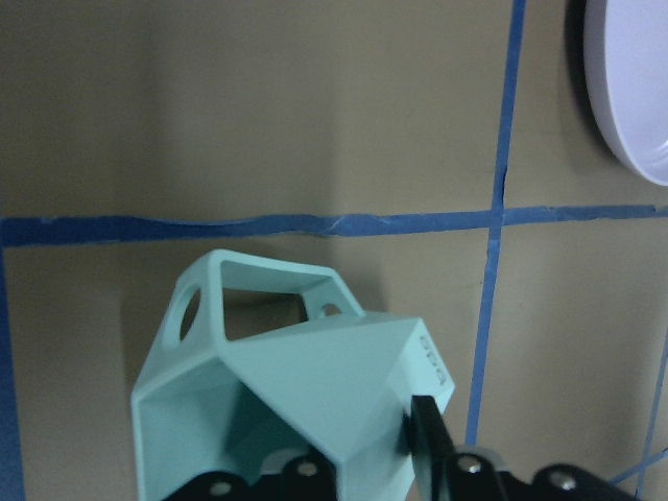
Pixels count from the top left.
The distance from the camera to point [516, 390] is 12.8 inches.
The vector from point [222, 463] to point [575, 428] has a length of 12.0 inches.
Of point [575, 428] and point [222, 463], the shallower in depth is point [222, 463].
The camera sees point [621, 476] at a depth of 17.0 inches.
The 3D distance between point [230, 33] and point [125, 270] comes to 3.8 inches.
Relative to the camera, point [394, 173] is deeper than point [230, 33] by 2.1 inches.
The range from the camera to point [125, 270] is 7.1 inches.
